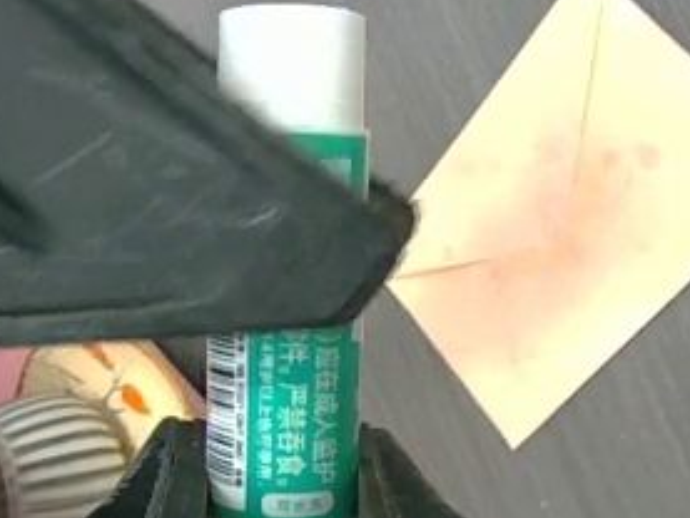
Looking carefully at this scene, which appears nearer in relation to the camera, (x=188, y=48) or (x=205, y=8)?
(x=188, y=48)

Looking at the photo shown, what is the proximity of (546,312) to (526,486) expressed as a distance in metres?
0.075

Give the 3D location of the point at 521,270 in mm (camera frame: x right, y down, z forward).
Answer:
(71, 5, 398)

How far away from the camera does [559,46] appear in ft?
1.248

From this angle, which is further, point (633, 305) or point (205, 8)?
point (205, 8)

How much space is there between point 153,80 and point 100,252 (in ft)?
0.060

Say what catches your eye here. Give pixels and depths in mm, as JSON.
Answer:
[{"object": "green glue stick", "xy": [287, 394], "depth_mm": 114}]

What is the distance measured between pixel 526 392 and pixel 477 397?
26 millimetres

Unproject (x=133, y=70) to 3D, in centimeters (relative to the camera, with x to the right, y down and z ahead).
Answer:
(-2.1, -1.9, 9.8)

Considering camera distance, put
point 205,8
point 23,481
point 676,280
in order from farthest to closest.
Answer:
point 205,8
point 23,481
point 676,280

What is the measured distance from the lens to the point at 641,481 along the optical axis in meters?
0.371

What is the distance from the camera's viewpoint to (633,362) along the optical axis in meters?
0.370

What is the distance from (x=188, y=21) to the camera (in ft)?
1.751

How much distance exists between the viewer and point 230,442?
0.380 ft

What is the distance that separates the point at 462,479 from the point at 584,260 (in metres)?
0.116

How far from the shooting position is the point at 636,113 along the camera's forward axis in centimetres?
36.1

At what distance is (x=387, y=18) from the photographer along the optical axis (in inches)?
17.27

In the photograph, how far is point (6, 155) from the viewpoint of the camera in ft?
0.327
